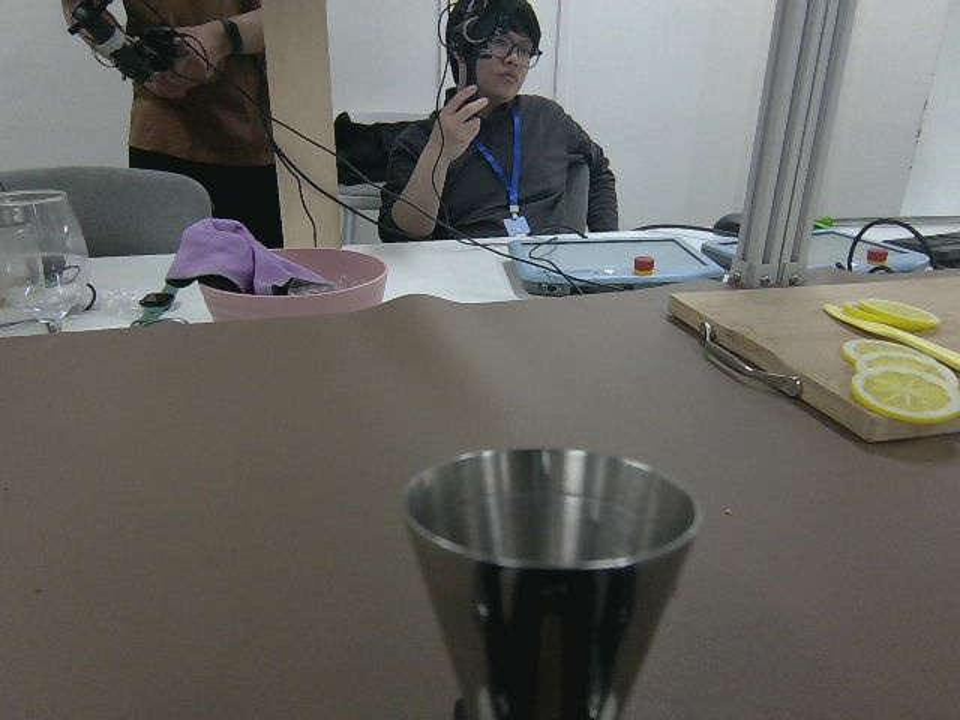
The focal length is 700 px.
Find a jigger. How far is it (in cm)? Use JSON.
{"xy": [551, 551], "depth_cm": 20.5}
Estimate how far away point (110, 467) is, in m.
0.36
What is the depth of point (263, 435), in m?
0.40
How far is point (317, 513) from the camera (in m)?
0.33
